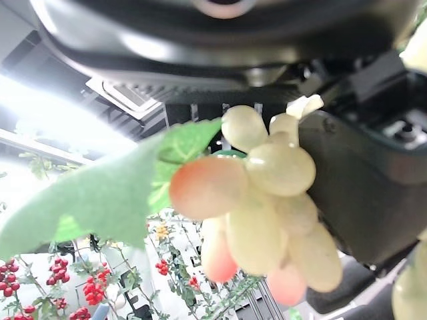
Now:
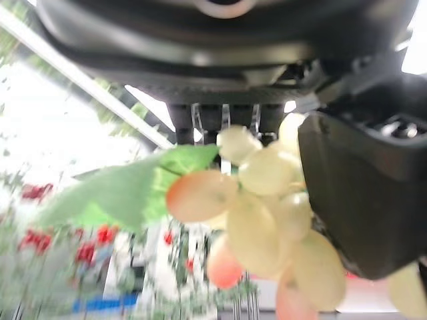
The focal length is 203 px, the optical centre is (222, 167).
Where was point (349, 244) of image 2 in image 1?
on the gripper
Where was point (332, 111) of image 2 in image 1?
on the gripper
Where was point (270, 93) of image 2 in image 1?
on the gripper
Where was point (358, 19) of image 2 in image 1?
on the gripper
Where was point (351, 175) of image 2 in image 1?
on the gripper
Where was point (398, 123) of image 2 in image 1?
on the gripper
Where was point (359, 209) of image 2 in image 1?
on the gripper
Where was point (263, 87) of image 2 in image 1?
on the gripper
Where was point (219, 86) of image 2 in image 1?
on the gripper
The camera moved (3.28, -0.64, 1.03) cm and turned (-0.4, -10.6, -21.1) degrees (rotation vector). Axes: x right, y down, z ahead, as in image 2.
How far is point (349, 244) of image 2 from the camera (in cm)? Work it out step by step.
In image 1: it moves with the camera, so can't triangulate
Estimated depth ~ 7.4 cm
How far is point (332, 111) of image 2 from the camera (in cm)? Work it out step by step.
In image 1: it moves with the camera, so can't triangulate
Estimated depth ~ 6.1 cm
